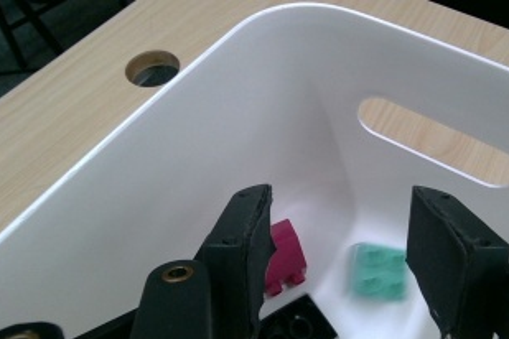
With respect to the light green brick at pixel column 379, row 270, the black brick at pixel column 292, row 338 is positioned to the left in the frame.
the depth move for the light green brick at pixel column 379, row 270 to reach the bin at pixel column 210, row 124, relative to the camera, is closer
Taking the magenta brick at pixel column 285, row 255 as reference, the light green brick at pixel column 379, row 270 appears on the right side in the photo.
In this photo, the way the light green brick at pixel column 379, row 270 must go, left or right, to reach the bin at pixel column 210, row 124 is left.
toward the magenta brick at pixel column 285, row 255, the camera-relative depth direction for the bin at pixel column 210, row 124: farther
